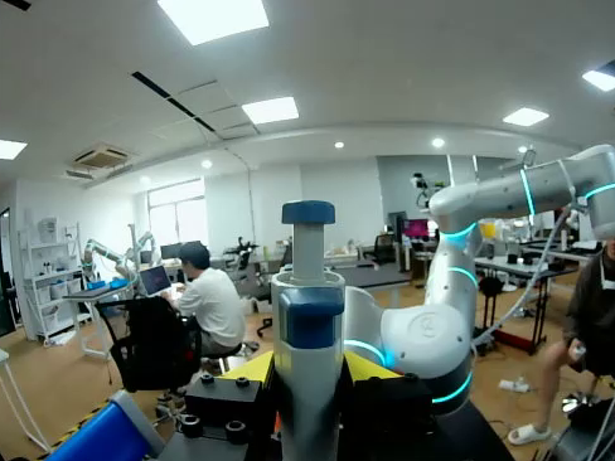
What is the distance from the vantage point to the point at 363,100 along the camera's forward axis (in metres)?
2.912

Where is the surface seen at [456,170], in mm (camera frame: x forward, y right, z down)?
(5264, 3342, -1409)

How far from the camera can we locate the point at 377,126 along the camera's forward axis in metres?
3.625

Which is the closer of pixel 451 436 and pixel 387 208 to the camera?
pixel 451 436

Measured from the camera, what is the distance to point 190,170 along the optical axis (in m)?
4.637

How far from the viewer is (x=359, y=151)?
190.99 inches

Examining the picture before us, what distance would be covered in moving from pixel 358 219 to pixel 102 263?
4917 mm

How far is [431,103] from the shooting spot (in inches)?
114.95

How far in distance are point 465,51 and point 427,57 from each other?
378 millimetres

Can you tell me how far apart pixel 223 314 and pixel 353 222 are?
394.1 centimetres

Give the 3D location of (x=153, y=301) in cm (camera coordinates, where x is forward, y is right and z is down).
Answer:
(113.1, -76.5, 33.8)

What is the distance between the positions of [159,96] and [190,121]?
2.556 ft

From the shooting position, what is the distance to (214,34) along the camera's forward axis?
55.80 inches

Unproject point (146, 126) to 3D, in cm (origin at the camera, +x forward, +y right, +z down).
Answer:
(264.6, -192.6, -130.4)

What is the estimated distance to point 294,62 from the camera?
2052 millimetres

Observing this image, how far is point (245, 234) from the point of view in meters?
5.315

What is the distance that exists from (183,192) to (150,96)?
11.790ft

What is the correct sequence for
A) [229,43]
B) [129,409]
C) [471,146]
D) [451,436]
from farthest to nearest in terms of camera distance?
[471,146] → [229,43] → [451,436] → [129,409]

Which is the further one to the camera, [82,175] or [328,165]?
[328,165]

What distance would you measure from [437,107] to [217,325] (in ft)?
11.722

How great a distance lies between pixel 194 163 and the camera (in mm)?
4216

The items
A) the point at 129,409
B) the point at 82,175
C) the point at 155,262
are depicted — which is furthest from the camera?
the point at 82,175

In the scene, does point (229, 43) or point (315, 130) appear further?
point (315, 130)
